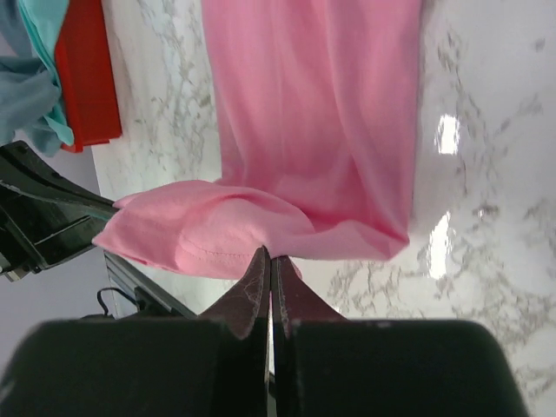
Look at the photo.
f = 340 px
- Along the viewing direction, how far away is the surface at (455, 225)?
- 197 mm
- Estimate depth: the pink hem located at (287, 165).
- 280 mm
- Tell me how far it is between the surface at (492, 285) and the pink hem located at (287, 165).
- 165 mm
